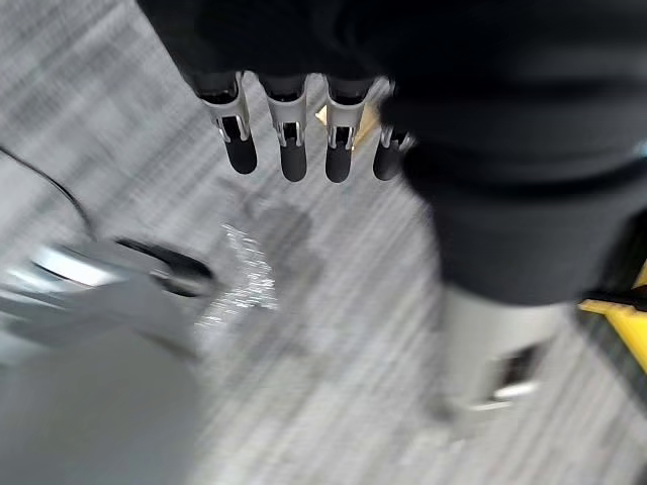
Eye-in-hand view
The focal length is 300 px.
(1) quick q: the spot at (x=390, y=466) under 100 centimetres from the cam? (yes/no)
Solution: yes
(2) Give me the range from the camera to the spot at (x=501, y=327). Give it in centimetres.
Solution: 13.9
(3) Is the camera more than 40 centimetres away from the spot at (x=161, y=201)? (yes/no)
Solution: yes
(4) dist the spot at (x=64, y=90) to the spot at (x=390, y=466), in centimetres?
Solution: 104.6
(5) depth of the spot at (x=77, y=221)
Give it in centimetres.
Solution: 59.8
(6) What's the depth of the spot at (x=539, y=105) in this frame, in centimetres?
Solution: 6.1
